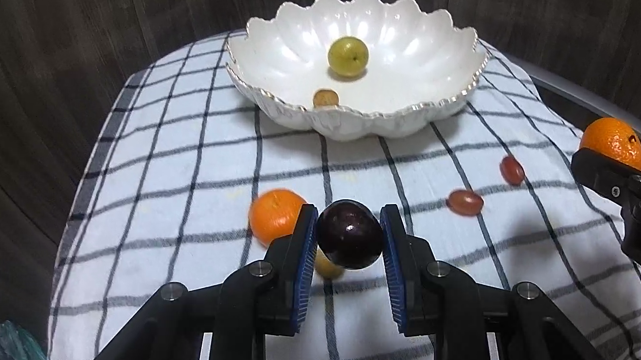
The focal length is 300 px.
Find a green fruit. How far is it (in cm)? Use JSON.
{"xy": [347, 55], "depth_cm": 32.8}
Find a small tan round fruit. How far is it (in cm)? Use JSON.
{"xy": [323, 97], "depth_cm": 29.5}
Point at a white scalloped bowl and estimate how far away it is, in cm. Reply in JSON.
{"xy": [423, 68], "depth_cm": 36.6}
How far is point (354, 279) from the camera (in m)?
0.187
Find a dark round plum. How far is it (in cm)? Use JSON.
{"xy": [350, 237], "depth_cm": 10.3}
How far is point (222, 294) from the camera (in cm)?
6.2
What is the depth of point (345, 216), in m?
0.106
